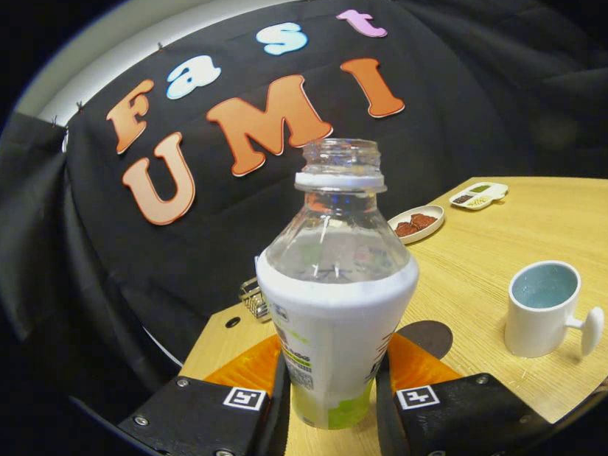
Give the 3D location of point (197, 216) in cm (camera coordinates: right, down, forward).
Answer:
(-34.9, -4.4, 74.0)

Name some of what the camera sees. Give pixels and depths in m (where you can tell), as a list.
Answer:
- small oval dish [418, 224]: 0.590 m
- black cloth wall [483, 96]: 0.745 m
- bottle [334, 303]: 0.068 m
- white cup [543, 308]
- dark round coaster [432, 337]: 0.276 m
- wooden worktop [519, 250]: 0.315 m

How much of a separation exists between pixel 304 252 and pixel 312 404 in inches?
4.54

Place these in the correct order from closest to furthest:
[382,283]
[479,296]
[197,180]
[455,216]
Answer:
[382,283] → [479,296] → [455,216] → [197,180]

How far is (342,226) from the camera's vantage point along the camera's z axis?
0.264 feet

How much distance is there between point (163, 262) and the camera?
2.465 ft

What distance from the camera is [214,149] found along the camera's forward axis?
714 millimetres

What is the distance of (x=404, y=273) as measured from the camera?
75mm

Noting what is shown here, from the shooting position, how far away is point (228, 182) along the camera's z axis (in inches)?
28.78

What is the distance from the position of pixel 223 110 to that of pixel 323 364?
2.802 feet

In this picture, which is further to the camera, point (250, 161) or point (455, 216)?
point (250, 161)

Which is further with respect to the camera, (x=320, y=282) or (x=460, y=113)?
(x=460, y=113)

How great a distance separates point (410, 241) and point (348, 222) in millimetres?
533

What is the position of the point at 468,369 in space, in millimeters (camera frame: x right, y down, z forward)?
(194, 203, 195)

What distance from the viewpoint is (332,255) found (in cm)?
7.6

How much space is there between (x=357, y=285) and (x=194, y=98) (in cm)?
93.9

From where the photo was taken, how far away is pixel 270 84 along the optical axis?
697 mm

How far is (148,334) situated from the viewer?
0.721 meters
